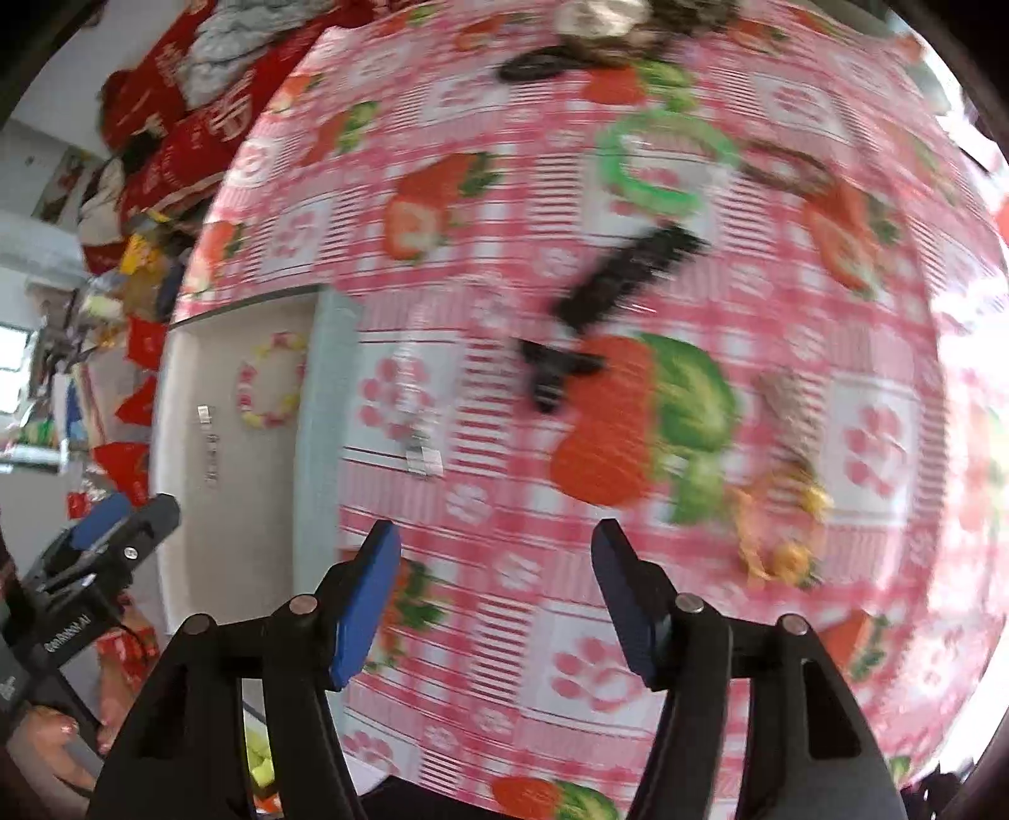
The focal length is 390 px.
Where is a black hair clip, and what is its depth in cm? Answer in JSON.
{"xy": [552, 366], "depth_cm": 17.2}
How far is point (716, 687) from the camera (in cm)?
4.7
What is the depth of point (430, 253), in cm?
20.6
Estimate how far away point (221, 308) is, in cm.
22.1
